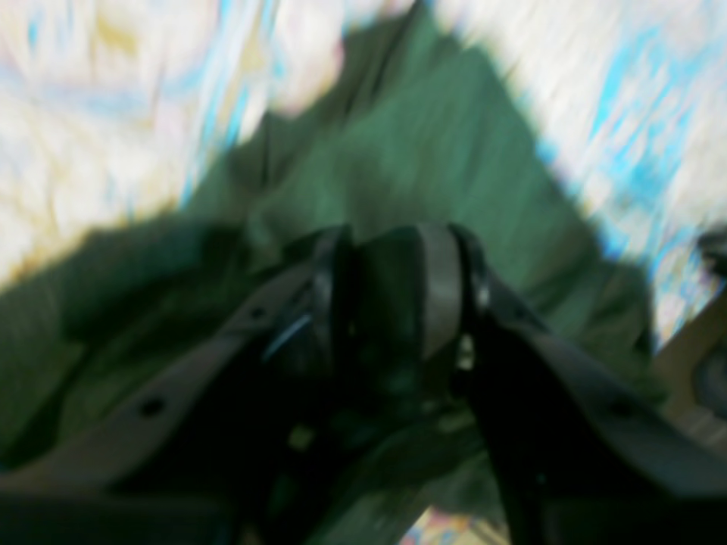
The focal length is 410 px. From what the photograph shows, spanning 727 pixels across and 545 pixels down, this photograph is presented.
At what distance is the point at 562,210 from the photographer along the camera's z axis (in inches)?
8.82

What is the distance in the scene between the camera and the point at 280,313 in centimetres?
9.1

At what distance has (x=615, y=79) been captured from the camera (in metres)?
0.236

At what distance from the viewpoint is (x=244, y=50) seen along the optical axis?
15.3 centimetres

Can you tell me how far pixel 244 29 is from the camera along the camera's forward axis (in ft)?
0.501

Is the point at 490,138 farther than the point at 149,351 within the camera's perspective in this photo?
Yes

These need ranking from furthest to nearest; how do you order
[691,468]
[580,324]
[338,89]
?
1. [580,324]
2. [338,89]
3. [691,468]

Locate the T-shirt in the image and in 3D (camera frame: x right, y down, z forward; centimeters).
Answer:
(420, 143), at (2.5, -5.6, 17.7)

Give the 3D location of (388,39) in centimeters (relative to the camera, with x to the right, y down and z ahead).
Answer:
(1.1, -9.9, 17.4)

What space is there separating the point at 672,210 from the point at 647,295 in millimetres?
63

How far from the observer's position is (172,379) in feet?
0.231

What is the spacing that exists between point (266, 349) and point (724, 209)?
1.202 ft

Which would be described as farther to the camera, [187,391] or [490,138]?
[490,138]

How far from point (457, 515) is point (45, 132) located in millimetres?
225

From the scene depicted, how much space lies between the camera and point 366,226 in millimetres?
164

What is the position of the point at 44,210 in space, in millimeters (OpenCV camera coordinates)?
(-96, -19, 132)

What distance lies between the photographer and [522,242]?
0.204 m

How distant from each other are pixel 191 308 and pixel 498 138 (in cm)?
15.7
